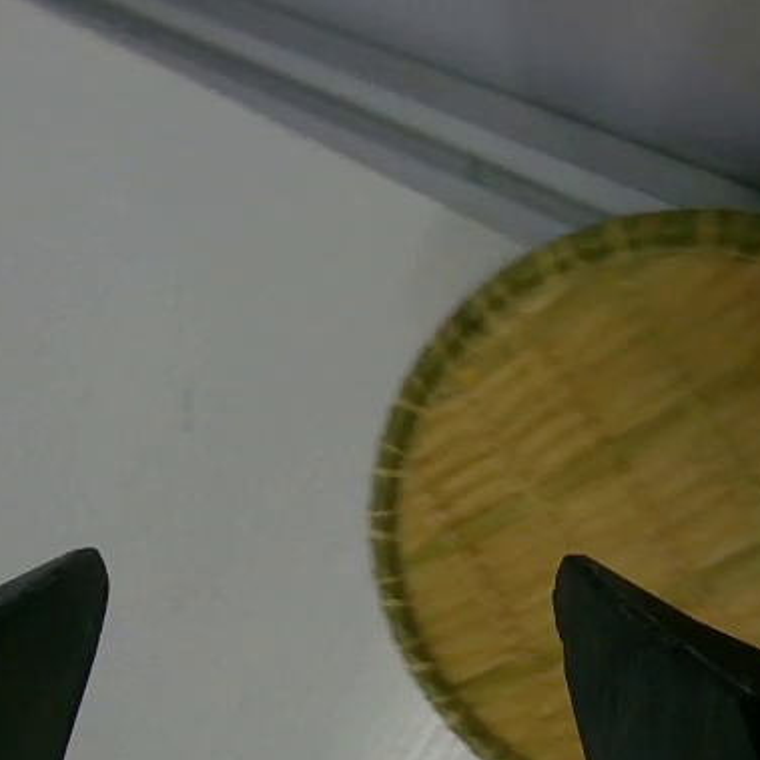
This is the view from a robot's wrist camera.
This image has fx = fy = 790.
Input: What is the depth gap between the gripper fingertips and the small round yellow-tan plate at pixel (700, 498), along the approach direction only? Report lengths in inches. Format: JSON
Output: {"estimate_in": 2.3}
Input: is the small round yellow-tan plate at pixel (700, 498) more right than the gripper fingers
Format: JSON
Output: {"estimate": true}
